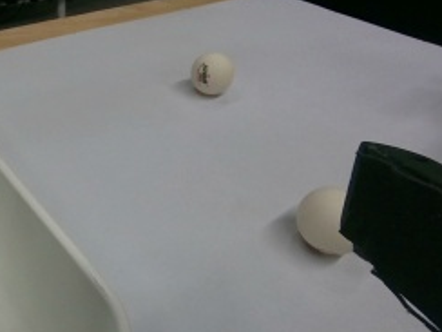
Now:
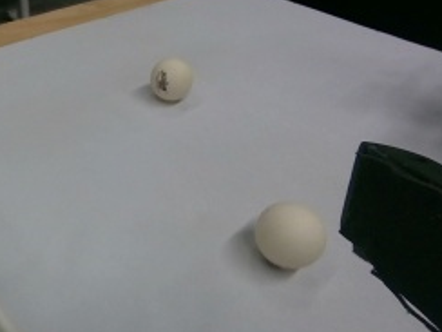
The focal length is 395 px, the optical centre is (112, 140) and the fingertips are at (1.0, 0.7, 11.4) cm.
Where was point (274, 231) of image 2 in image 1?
[317, 216]
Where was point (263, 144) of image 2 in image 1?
[304, 139]
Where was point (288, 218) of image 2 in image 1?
[331, 203]
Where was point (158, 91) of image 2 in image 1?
[198, 85]
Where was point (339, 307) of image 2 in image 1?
[385, 297]
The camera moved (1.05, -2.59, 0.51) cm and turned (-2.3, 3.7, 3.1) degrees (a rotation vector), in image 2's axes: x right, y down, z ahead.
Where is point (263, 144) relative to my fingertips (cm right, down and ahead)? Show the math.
Same point in image 1: (304, 139)
Lens distortion: small
Without the rotation = (304, 139) rotated by (2.3, -3.7, -3.1) degrees = (273, 114)
Disparity in y = 114 - 144 = -30 px
Pixels from centre = 114 - 140 = -26 px
Depth = (focal length × move down - pixels from centre × move ahead) / disparity = (395 × (-2.59) - (-26) × 0.51) / (-30) = (-1023.05 - (-13.26)) / (-30) = -1009.79 / (-30) = 33.7 cm
Right of the camera = (x - centre x) × depth / focal length = (263 - 112) × 33.7 / 395 = 12.9 cm
Down from the camera = (y - centre y) × depth / focal length = (144 - 140) × 33.7 / 395 = 0.3 cm
From the fingertips = (right, down, depth) - fingertips = (12.9, 0.3, 33.7) - (1.0, 0.7, 11.4) = (11.9, -0.4, 22.3) cm
Between the fingers? no
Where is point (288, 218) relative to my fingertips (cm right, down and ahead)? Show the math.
Same point in image 1: (331, 203)
Lens distortion: small
Without the rotation = (331, 203) rotated by (2.3, -3.7, -3.1) degrees = (300, 174)
Disparity in y = 174 - 218 = -44 px
Pixels from centre = 174 - 140 = 34 px
Depth = (focal length × move down - pixels from centre × move ahead) / disparity = (395 × (-2.59) - 34 × 0.51) / (-44) = (-1023.05 - 17.34) / (-44) = -1040.39 / (-44) = 23.6 cm
Right of the camera = (x - centre x) × depth / focal length = (288 - 112) × 23.6 / 395 = 10.5 cm
Down from the camera = (y - centre y) × depth / focal length = (218 - 140) × 23.6 / 395 = 4.7 cm
From the fingertips = (right, down, depth) - fingertips = (10.5, 4.7, 23.6) - (1.0, 0.7, 11.4) = (9.5, 4.0, 12.2) cm
Between the fingers? no
